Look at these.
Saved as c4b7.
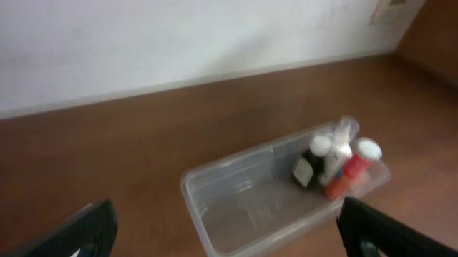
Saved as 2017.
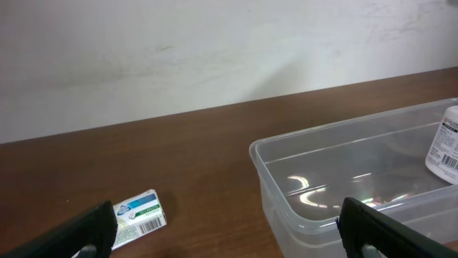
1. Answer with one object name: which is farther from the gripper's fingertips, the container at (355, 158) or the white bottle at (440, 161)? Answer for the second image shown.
the white bottle
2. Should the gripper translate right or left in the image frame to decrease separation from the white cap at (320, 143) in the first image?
right
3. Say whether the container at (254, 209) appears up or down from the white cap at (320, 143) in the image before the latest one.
down
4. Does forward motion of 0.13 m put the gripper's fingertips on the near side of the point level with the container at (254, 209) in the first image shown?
yes
